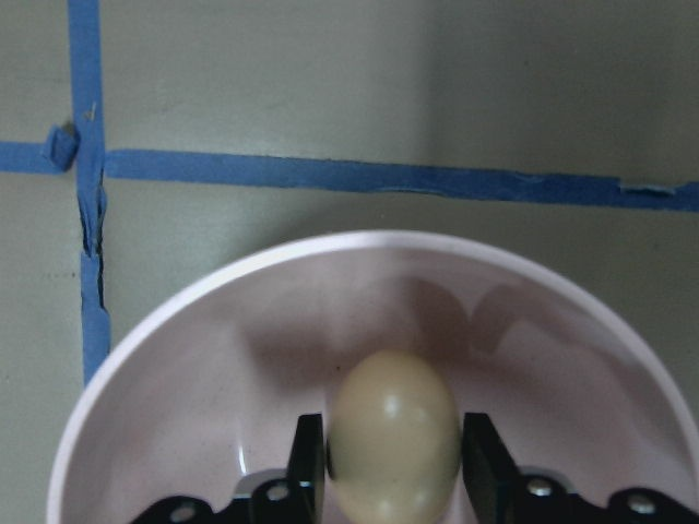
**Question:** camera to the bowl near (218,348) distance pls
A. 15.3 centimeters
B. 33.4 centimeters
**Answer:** A.

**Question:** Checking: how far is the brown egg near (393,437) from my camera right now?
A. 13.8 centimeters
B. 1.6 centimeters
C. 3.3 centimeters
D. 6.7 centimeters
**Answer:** A.

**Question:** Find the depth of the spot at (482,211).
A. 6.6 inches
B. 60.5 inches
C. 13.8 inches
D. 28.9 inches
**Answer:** A.

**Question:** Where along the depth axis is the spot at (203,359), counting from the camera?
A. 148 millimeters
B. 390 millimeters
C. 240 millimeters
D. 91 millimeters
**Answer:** A.

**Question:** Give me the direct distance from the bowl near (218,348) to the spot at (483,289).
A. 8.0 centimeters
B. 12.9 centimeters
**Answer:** A.

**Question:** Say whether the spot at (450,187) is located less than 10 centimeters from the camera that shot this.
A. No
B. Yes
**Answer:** A.

